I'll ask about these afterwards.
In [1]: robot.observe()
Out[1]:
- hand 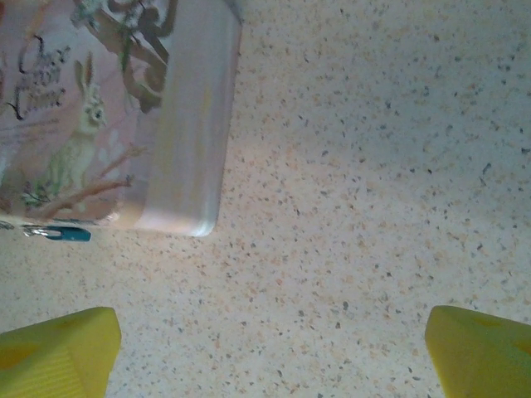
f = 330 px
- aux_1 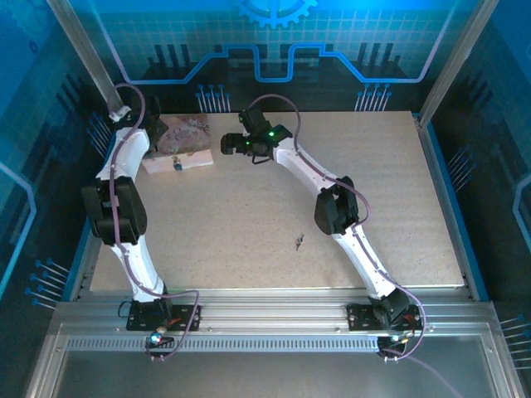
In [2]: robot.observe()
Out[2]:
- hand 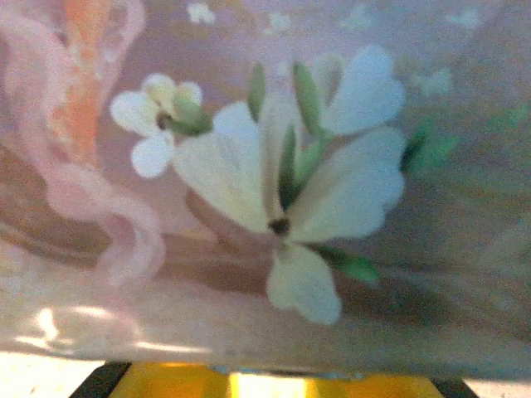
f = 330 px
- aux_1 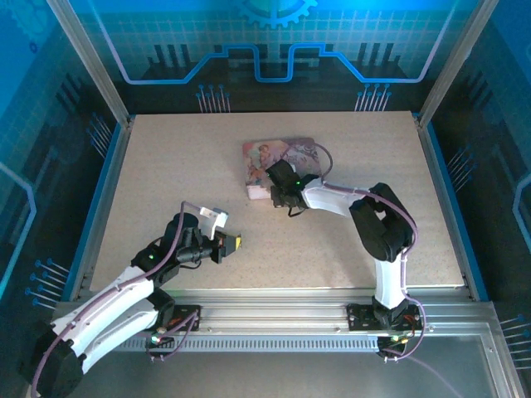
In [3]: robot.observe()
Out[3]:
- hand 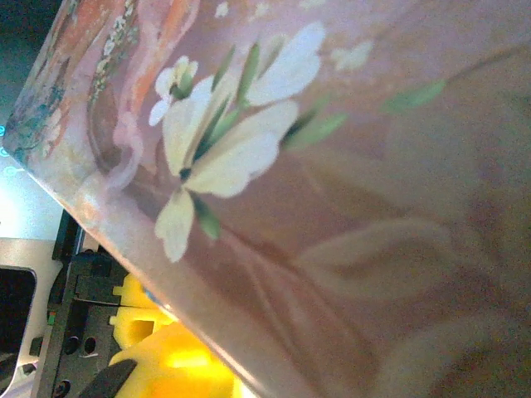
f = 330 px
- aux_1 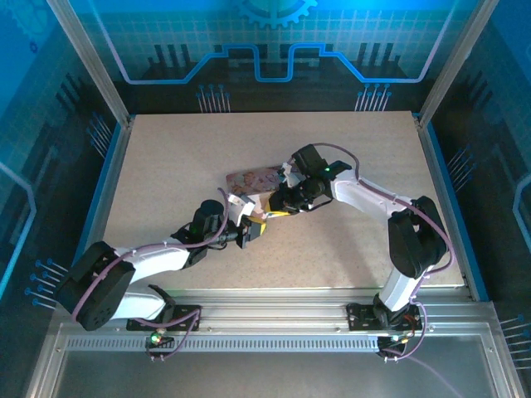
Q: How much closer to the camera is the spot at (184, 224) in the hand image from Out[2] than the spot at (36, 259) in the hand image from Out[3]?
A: 3.0 inches
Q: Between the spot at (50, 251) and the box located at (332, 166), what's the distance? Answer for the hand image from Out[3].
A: 5.4 inches
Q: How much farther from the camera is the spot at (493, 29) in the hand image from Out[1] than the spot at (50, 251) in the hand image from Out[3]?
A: 1.3 inches
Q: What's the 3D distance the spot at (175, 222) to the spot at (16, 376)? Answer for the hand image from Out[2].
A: 5.0 inches
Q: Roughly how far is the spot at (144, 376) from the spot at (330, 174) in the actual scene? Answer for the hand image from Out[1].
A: 7.6 inches
